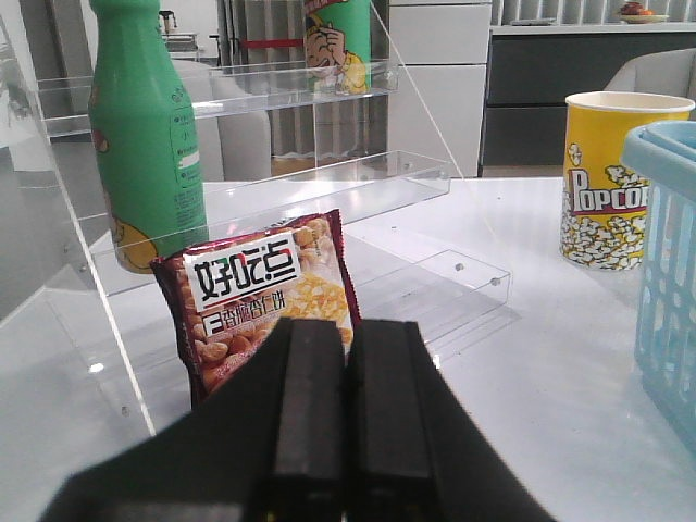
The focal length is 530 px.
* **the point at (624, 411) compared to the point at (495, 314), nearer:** point at (624, 411)
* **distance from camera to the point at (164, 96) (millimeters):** 339
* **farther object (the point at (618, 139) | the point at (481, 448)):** point at (618, 139)
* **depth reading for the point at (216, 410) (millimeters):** 78
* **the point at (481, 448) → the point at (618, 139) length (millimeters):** 527
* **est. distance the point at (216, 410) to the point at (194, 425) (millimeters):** 5
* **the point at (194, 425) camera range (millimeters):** 73
